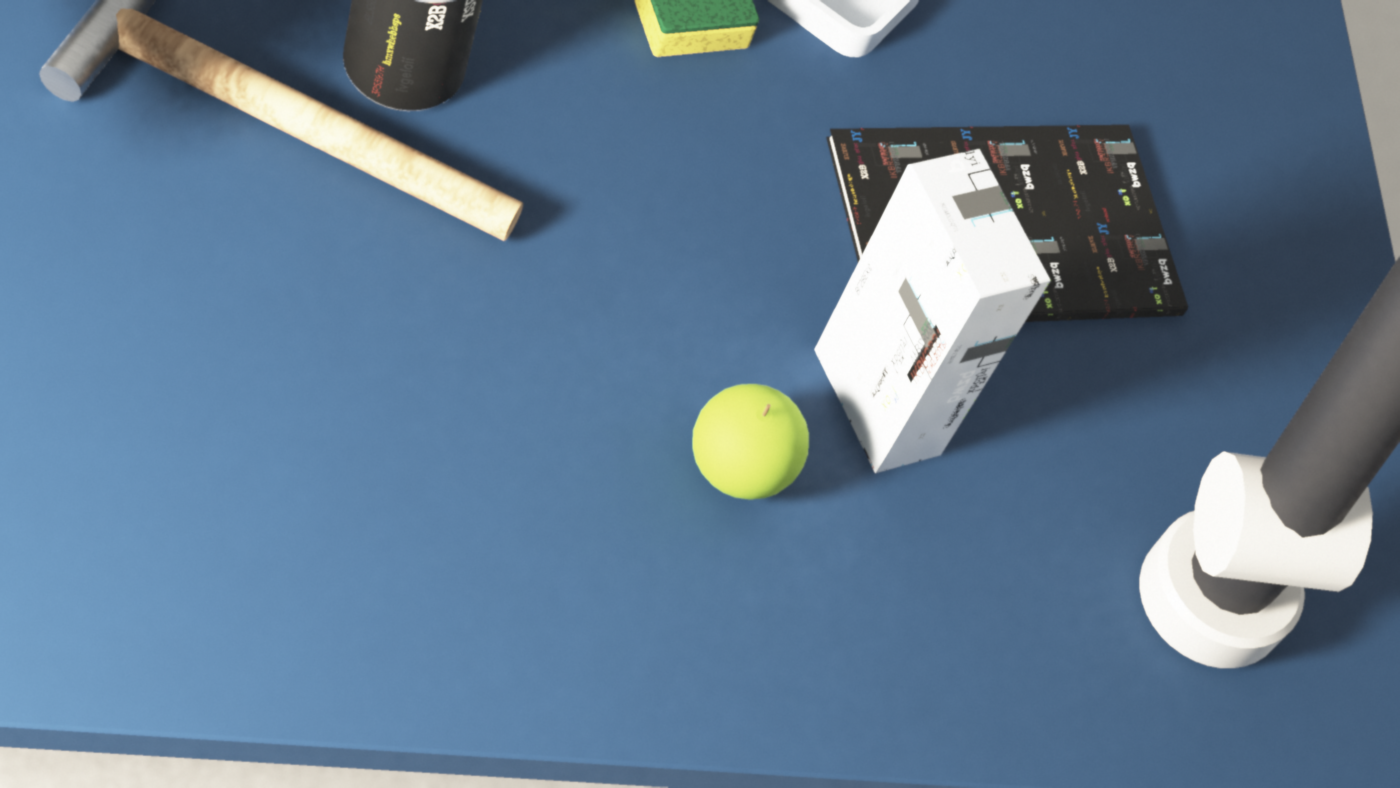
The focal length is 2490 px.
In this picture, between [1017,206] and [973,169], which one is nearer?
[973,169]

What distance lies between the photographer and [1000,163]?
1.56 m

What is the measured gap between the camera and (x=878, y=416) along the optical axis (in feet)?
4.62

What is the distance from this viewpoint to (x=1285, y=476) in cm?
130.4

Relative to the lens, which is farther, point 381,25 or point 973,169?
point 381,25

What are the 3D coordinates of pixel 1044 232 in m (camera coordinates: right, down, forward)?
(0.213, -0.100, 1.537)

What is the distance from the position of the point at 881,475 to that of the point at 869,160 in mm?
218

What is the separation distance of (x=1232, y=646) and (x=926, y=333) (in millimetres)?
253

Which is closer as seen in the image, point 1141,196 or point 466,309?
point 466,309

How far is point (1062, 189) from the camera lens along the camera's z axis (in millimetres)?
1558

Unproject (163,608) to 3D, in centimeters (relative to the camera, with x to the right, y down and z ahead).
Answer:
(-27.8, 11.1, 128.6)

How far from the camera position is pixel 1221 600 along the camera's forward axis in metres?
1.39

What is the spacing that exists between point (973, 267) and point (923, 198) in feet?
0.16

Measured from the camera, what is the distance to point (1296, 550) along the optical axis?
1325 millimetres

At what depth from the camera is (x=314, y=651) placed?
4.243 ft

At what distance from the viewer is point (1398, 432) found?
125.7cm

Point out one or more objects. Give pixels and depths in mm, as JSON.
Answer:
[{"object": "hammer", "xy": [269, 107], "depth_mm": 1438}]

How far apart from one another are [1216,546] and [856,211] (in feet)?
1.03
